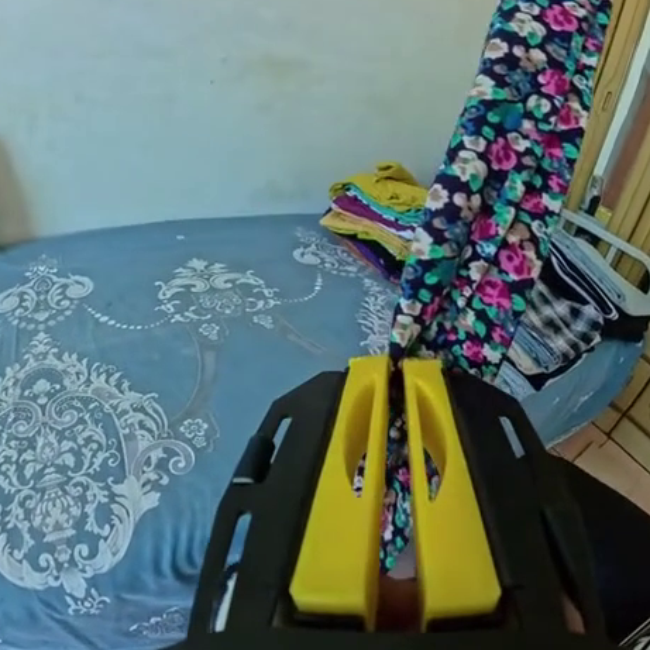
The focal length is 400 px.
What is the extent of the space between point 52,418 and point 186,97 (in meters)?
0.896

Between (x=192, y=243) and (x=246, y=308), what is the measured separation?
343 millimetres

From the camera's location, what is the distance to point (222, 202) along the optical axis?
1.217 meters

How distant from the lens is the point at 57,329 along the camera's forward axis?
0.682 meters

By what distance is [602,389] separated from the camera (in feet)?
3.155

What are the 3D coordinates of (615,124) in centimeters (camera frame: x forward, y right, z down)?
(116.0, 107.4, -82.9)

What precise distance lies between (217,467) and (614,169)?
173.2cm

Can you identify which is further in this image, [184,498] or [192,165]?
[192,165]

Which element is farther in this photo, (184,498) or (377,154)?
(377,154)

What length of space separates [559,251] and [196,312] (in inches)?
37.17

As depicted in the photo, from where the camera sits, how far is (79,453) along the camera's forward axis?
0.474 m

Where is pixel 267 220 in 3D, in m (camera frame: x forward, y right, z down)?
(1.267, -0.192, -0.337)

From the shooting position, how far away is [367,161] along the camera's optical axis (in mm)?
1372

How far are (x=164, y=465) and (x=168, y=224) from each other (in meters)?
0.834

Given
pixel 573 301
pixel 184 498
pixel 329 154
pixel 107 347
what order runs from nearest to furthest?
pixel 184 498 < pixel 107 347 < pixel 573 301 < pixel 329 154

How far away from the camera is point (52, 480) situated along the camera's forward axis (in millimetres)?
431

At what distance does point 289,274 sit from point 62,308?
52.5 centimetres

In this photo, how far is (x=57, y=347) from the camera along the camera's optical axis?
642 mm

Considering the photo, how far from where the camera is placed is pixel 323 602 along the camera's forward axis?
5.7 centimetres

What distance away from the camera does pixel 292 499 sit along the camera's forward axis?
76 millimetres

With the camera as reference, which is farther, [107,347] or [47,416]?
[107,347]

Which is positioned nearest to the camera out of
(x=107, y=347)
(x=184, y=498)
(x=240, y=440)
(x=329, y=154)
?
(x=184, y=498)

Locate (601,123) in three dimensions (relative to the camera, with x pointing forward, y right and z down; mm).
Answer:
(1172, 1010, -822)
